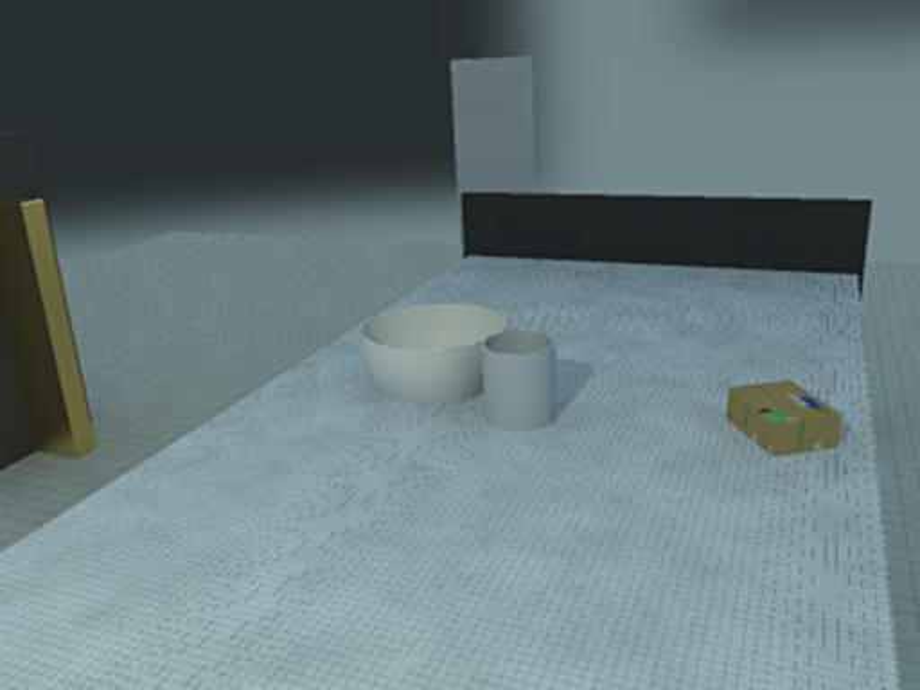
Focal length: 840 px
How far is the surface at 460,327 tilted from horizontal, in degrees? 78
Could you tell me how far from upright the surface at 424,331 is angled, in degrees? 13
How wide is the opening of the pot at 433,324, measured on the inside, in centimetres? 18.5
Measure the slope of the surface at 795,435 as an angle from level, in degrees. 90
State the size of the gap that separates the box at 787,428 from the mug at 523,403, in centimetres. 19.2
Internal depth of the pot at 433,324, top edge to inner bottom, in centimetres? 7.8
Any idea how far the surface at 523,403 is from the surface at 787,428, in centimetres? 27.7
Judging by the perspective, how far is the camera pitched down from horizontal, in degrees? 20
